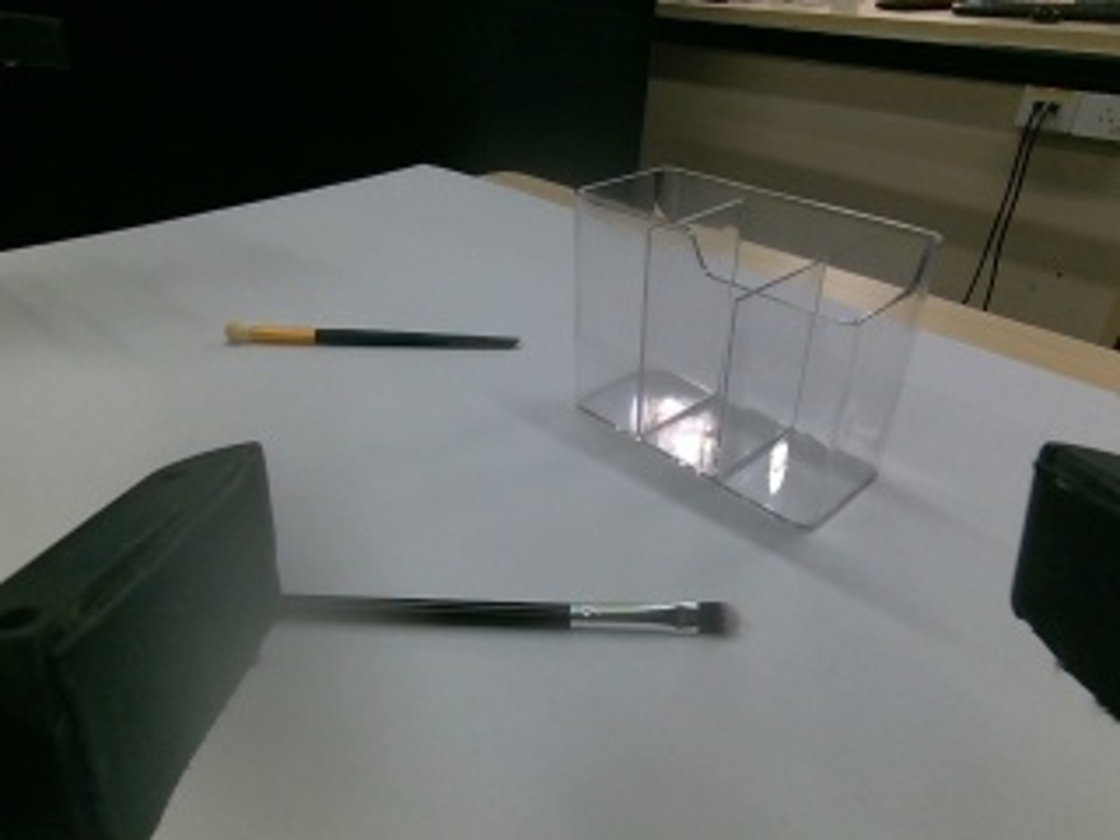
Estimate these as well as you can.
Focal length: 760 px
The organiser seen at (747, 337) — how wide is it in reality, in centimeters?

~13.2 cm.

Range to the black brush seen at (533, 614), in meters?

~0.241 m.

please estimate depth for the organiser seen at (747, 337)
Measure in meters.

~0.262 m.

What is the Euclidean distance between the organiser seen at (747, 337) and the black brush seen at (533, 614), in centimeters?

~11.7 cm.

